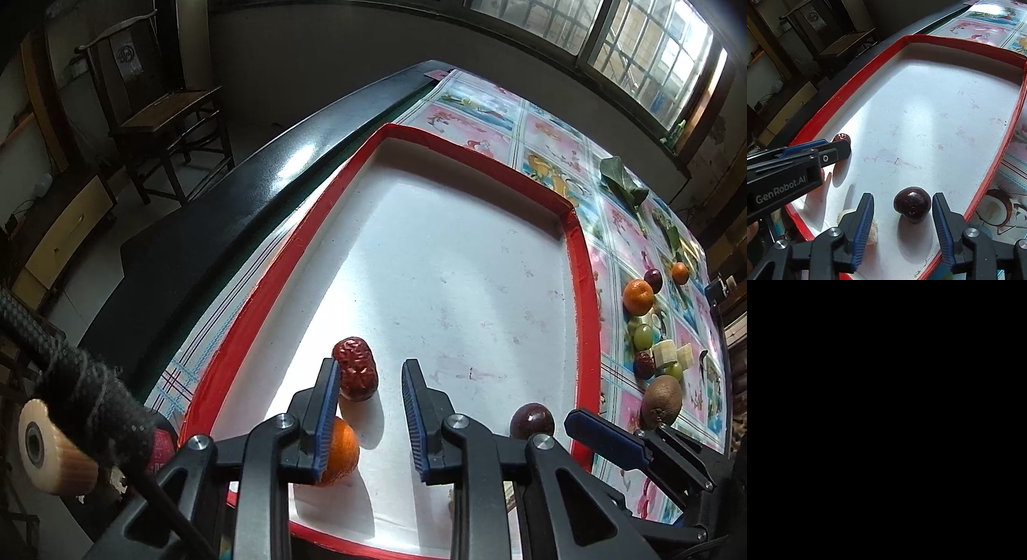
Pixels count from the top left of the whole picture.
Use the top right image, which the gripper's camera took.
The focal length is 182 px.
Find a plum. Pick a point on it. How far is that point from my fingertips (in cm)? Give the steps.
Where the fingertips would meet: pixel (903, 203), depth: about 12.9 cm
Plum: pixel (912, 203), depth: about 12.4 cm
Forward = object depth - fingertip depth = 12.4 - 12.9 = -0.5 cm
Right of the fingertips: about 0.6 cm
Down from the fingertips: about -0.1 cm
Straight-line distance = sqrt(forward^2 + right^2 + down^2) = sqrt((-0.5)^2 + 0.6^2 + (-0.1)^2) = 0.8 cm
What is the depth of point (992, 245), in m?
0.068
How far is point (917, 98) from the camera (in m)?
0.209
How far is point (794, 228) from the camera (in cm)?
16.8
